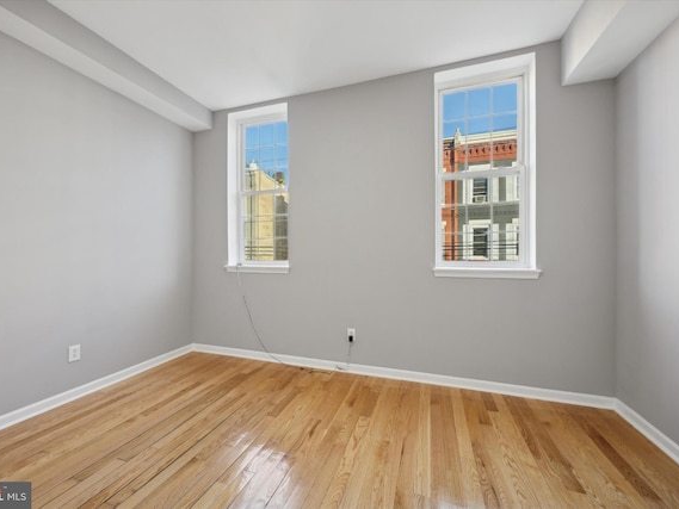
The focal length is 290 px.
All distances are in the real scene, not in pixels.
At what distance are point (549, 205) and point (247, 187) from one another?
293cm

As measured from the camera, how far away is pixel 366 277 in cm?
272

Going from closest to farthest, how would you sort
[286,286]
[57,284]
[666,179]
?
1. [666,179]
2. [57,284]
3. [286,286]

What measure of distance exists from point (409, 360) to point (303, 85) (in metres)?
2.73

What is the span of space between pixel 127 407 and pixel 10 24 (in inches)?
102

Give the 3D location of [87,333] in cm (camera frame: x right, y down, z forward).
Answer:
(-203, 63, 228)

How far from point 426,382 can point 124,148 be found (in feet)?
11.2

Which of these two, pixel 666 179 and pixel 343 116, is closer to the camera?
pixel 666 179

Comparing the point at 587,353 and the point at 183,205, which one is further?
the point at 183,205

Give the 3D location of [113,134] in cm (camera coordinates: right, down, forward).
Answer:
(-198, -106, 249)

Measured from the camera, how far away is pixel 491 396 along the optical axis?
233cm

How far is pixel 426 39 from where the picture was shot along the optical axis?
2.19m

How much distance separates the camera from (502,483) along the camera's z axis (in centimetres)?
144

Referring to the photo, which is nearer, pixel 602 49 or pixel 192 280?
pixel 602 49

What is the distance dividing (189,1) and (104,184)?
61.8 inches

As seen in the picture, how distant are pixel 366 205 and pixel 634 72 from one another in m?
1.97

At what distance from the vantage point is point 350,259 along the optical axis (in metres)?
2.77

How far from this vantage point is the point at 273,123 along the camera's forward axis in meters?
3.29

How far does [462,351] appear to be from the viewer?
248cm

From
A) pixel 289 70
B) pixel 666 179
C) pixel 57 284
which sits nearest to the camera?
pixel 666 179

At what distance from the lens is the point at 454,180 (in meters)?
2.63

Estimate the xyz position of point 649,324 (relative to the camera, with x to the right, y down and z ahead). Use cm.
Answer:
(190, 43, 185)

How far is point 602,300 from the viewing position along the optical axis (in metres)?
2.19
